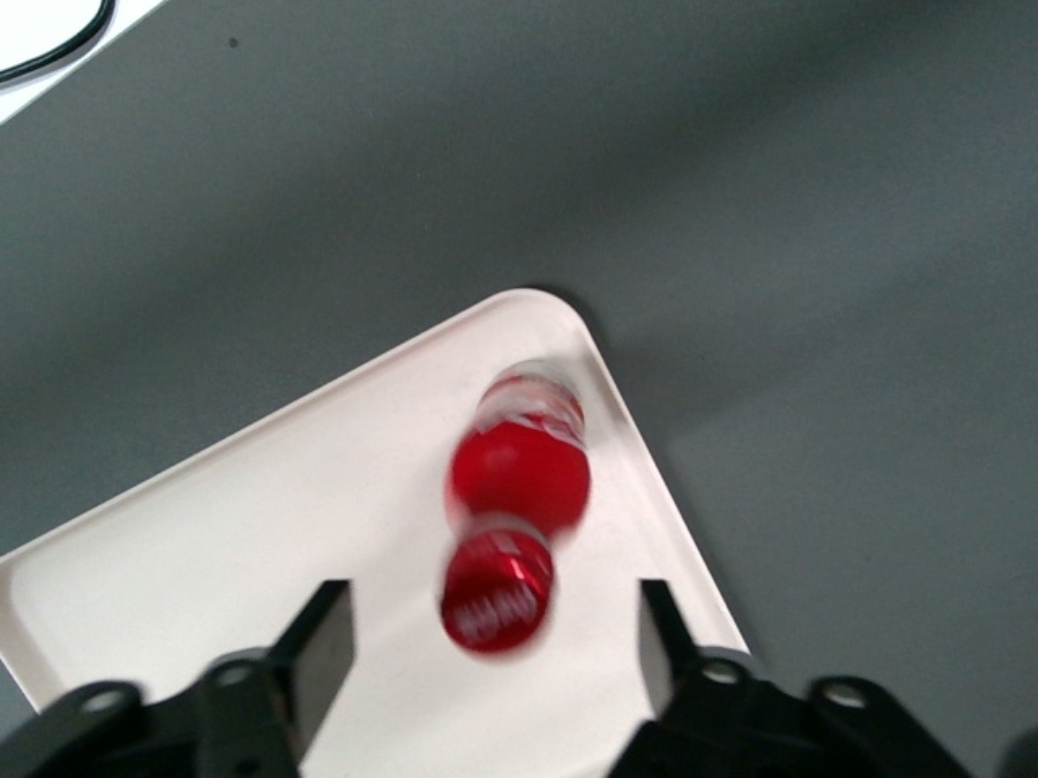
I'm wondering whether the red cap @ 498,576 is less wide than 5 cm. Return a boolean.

True

